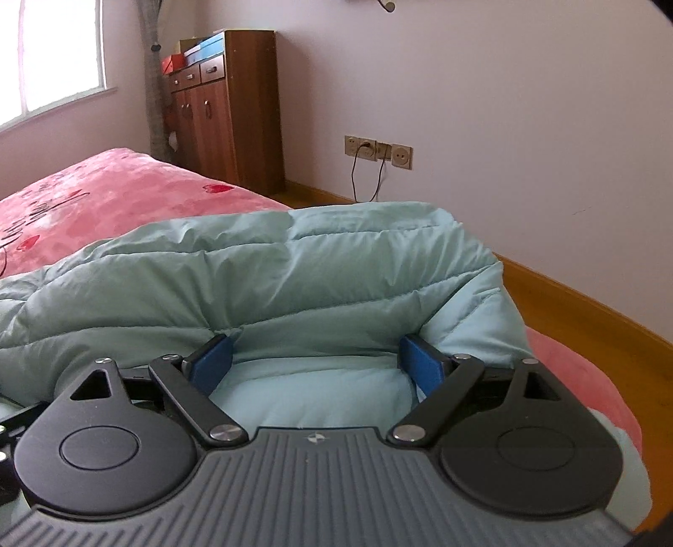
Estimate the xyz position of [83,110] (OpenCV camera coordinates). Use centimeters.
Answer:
(-157.1, -106.7, 132.9)

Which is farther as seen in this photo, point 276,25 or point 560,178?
point 276,25

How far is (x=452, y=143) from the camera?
90.0cm

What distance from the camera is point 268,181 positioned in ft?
4.894

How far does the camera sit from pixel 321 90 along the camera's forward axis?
1.148 meters

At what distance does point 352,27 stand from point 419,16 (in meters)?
0.287

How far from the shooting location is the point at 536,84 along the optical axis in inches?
23.64

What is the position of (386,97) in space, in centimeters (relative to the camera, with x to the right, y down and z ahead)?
(20.6, -63.9, 97.9)

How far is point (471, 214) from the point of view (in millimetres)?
973

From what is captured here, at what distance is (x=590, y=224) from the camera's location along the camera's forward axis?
0.668m

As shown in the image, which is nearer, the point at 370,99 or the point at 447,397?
the point at 447,397

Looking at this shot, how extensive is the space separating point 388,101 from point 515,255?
2.270ft

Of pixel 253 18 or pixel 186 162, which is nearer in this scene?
pixel 253 18

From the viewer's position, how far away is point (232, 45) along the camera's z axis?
102.8 centimetres

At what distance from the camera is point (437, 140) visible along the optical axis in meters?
0.933

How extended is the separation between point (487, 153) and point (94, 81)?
2289 mm

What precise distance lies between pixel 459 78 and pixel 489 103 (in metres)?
0.125

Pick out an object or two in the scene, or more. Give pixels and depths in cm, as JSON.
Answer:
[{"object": "wooden floor", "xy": [576, 327], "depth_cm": 77.3}]
